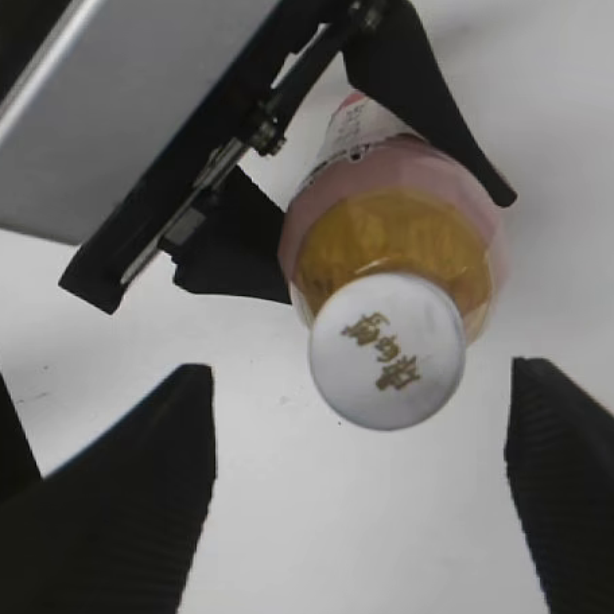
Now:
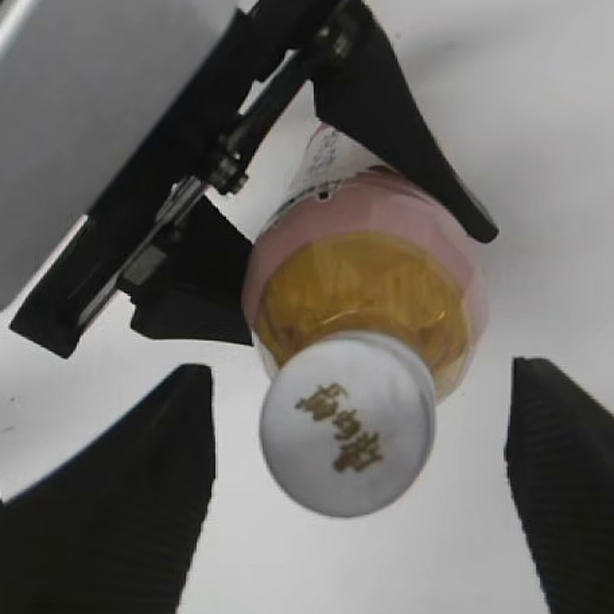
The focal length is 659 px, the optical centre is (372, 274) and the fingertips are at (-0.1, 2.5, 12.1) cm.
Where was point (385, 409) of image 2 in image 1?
[422, 335]
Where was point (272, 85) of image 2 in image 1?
[305, 56]
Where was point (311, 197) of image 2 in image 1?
[344, 158]
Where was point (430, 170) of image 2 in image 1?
[453, 134]
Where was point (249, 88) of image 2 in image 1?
[284, 59]
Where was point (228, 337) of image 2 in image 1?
[262, 294]
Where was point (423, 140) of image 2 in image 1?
[446, 104]
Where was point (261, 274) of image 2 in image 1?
[299, 228]
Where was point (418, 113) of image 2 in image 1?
[441, 78]
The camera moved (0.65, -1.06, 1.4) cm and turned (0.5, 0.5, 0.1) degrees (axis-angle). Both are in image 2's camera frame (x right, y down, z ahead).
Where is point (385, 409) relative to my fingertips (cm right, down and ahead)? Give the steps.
In image 1: (422, 335)
Lens distortion: small
Corrected for the turn = (422, 335) rotated by (-0.5, -0.5, -0.1) degrees = (416, 341)
Disparity in y = 341 − 409 = -68 px
Pixels from centre = 341 − 274 = 67 px
Depth = (focal length × move down − pixels from centre × move ahead) / disparity = (659 × (-1.06) − 67 × 1.4) / (-68) = (-698.54 − 93.8) / (-68) = -792.34 / (-68) = 11.7 cm
Right of the camera = (x − centre x) × depth / focal length = (385 − 372) × 11.7 / 659 = 0.2 cm
Down from the camera = (y − centre y) × depth / focal length = (409 − 274) × 11.7 / 659 = 2.4 cm
From the fingertips = (right, down, depth) − fingertips = (0.2, 2.4, 11.7) − (-0.1, 2.5, 12.1) = (0.3, -0.1, -0.4) cm
Between the fingers? yes
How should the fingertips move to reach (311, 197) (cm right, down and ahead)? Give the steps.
In image 1: (344, 158)
Lens distortion: small
Corrected for the turn = (344, 158) rotated by (-0.5, -0.5, -0.1) degrees = (338, 164)
Disparity in y = 164 − 197 = -33 px
Pixels from centre = 164 − 274 = -110 px
Depth = (focal length × move down − pixels from centre × move ahead) / disparity = (659 × (-1.06) − (-110) × 1.4) / (-33) = (-698.54 − (-154)) / (-33) = -544.54 / (-33) = 16.5 cm
Right of the camera = (x − centre x) × depth / focal length = (311 − 372) × 16.5 / 659 = -1.5 cm
Down from the camera = (y − centre y) × depth / focal length = (197 − 274) × 16.5 / 659 = -1.9 cm
From the fingertips = (right, down, depth) − fingertips = (-1.5, -1.9, 16.5) − (-0.1, 2.5, 12.1) = (-1.4, -4.4, 4.4) cm
Between the fingers? no
